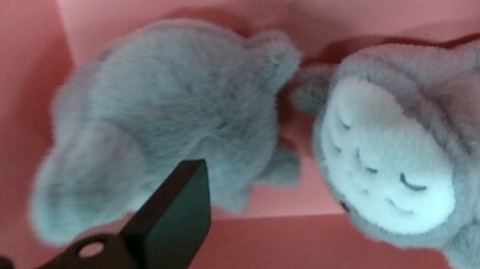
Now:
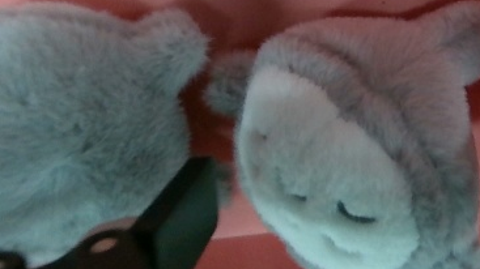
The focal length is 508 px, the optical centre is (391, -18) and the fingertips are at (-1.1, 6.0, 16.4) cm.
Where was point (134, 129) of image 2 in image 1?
[250, 116]
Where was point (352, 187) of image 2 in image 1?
[412, 164]
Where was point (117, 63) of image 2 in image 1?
[243, 67]
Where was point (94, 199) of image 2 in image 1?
[221, 163]
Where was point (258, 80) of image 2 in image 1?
[342, 86]
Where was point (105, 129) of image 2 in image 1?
[234, 114]
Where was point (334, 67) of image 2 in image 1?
[400, 79]
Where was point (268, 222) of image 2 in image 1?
[340, 192]
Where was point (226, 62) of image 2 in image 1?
[310, 72]
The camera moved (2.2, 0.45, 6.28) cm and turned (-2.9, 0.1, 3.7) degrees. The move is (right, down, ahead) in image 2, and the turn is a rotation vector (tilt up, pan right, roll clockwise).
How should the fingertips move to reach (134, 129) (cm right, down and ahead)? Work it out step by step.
In image 1: (250, 116)
Lens distortion: small
Corrected for the turn = (250, 116) rotated by (2.9, -0.1, -3.7) degrees = (259, 98)
Disparity in x = 259 - 134 = 125 px
Pixels from centre = 259 - 391 = -132 px
Depth = (focal length * move right - pixels from centre * move ahead) / disparity = (508 * 2.2 - (-132) * 6.28) / 125 = (1117.6 - (-828.96)) / 125 = 1946.56 / 125 = 15.6 cm
Right of the camera = (x - centre x) * depth / focal length = (134 - 391) * 15.6 / 508 = -7.9 cm
Down from the camera = (y - centre y) * depth / focal length = (129 - (-18)) * 15.6 / 508 = 4.5 cm
From the fingertips = (right, down, depth) - fingertips = (-7.9, 4.5, 15.6) - (-1.1, 6.0, 16.4) = (-6.8, -1.5, -0.8) cm
Between the fingers? no
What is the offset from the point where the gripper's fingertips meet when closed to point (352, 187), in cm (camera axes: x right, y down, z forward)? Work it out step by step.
In image 1: (412, 164)
Lens distortion: small
Corrected for the turn = (412, 164) rotated by (2.9, -0.1, -3.7) degrees = (421, 134)
Disparity in x = 421 - 352 = 69 px
Pixels from centre = 421 - 391 = 30 px
Depth = (focal length * move right - pixels from centre * move ahead) / disparity = (508 * 2.2 - 30 * 6.28) / 69 = (1117.6 - 188.4) / 69 = 929.2 / 69 = 13.5 cm
Right of the camera = (x - centre x) * depth / focal length = (352 - 391) * 13.5 / 508 = -1.0 cm
Down from the camera = (y - centre y) * depth / focal length = (187 - (-18)) * 13.5 / 508 = 5.4 cm
From the fingertips = (right, down, depth) - fingertips = (-1.0, 5.4, 13.5) - (-1.1, 6.0, 16.4) = (0.1, -0.6, -2.9) cm
Between the fingers? maybe
